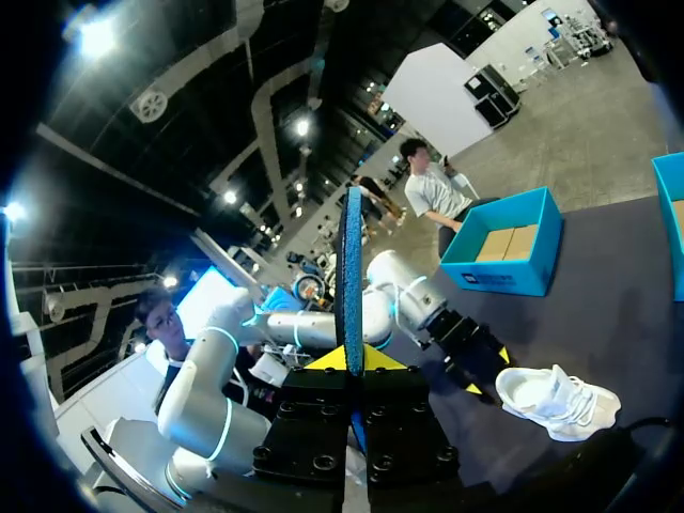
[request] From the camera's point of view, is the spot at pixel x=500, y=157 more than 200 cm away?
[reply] Yes
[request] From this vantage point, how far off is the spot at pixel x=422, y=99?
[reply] 457.8 cm
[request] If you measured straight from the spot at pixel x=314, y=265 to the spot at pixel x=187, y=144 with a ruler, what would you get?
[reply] 413.4 cm
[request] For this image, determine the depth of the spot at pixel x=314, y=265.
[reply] 355.7 cm
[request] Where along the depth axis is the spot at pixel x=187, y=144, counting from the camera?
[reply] 345.6 cm
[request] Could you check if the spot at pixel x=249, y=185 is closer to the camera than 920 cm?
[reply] Yes
